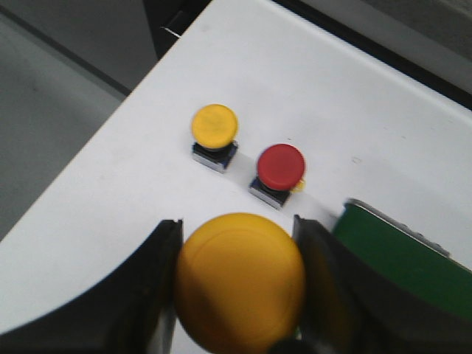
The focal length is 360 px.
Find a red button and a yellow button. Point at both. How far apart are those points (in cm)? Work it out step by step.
Red button: pixel (281, 164), depth: about 27.8 cm
Yellow button: pixel (215, 122), depth: about 28.7 cm
Offset across the image: about 6.1 cm
Depth offset = 28.7 - 27.8 = 0.9 cm
Total distance = sqrt(offset across the image^2 + depth offset^2) = sqrt(6.1^2 + 0.9^2) = 6.2 cm
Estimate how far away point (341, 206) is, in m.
0.346
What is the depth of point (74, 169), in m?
0.347
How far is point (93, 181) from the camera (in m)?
0.344
